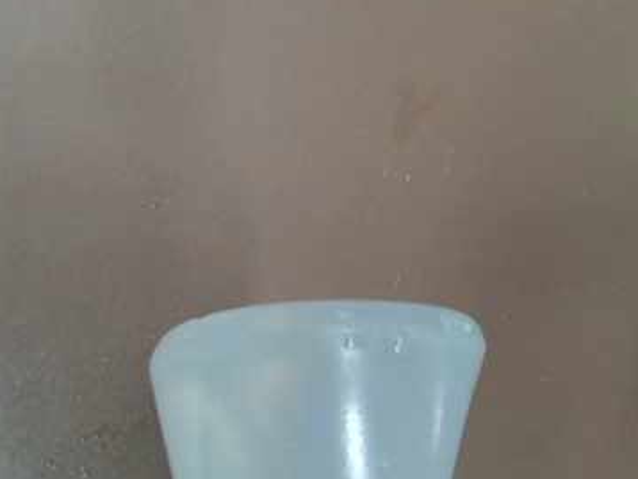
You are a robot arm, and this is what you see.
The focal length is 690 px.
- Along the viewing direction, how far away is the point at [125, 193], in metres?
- 0.348 metres.
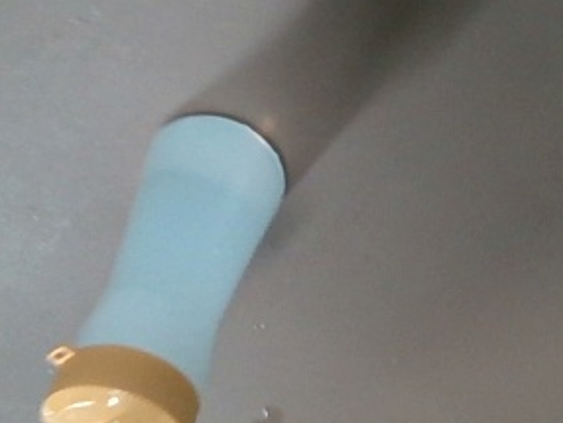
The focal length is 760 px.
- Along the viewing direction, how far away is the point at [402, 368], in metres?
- 0.473 metres.
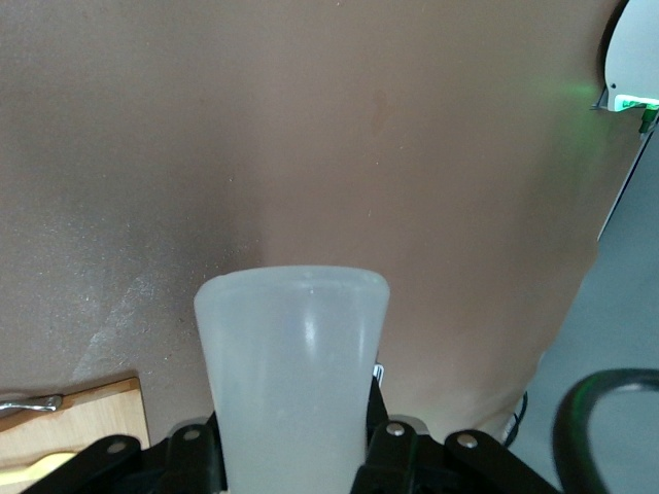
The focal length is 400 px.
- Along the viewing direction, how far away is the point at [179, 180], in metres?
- 0.314 metres.
